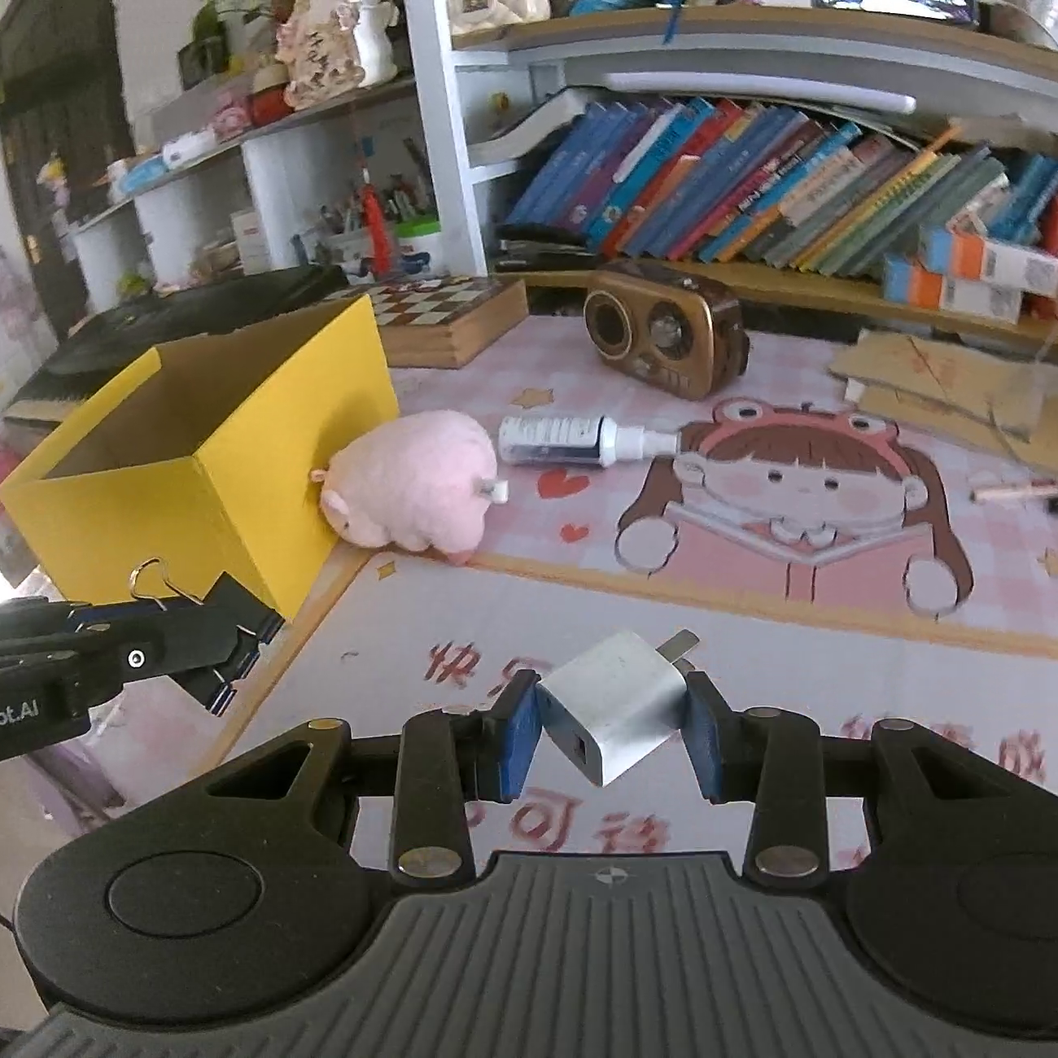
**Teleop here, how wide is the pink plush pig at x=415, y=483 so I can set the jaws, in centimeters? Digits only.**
7.3

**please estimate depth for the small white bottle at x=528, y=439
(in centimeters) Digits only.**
38.3

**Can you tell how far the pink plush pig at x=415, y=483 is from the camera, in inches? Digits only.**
11.9

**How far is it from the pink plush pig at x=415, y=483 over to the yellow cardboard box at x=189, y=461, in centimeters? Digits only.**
11.8

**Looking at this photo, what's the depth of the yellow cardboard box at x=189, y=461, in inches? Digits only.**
9.0

